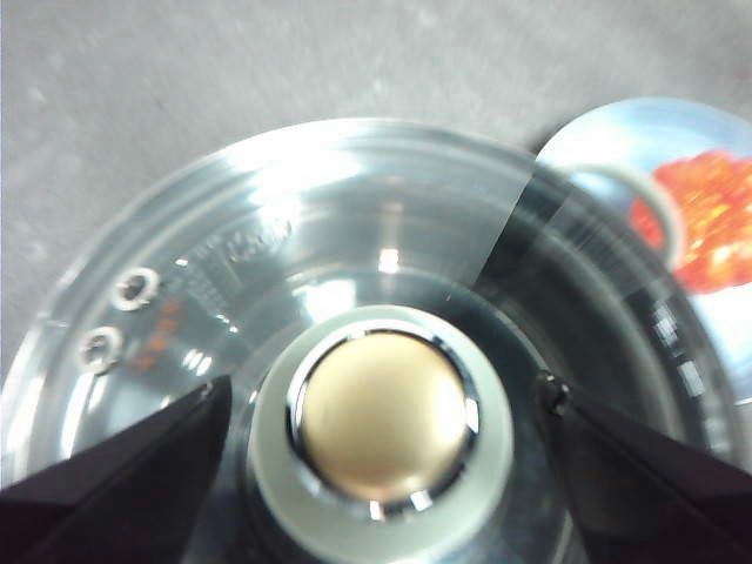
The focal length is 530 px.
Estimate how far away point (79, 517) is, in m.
0.077
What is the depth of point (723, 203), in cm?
29.8
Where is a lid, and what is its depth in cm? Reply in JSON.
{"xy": [166, 308], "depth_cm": 20.9}
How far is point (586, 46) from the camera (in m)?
0.405
